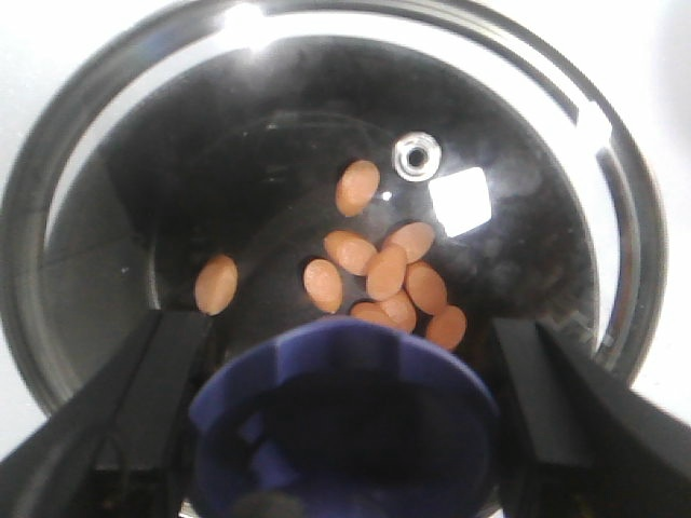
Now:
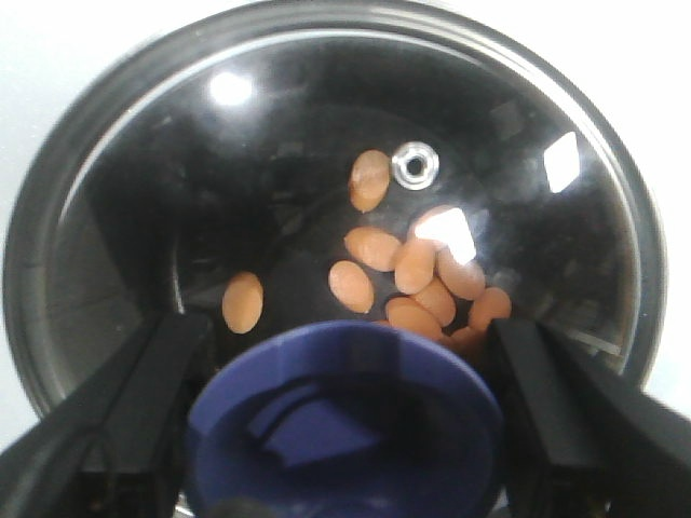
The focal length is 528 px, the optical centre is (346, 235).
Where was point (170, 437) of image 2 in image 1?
on the gripper
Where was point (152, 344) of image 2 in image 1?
on the gripper
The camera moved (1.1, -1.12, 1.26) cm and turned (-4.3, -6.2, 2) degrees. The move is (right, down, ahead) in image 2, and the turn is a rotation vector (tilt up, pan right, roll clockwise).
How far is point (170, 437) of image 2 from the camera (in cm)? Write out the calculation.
In image 1: it moves with the camera, so can't triangulate
Depth by eye ≈ 8.1 cm
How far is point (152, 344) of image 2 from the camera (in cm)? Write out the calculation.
In image 1: it moves with the camera, so can't triangulate
Depth by eye ≈ 9.3 cm
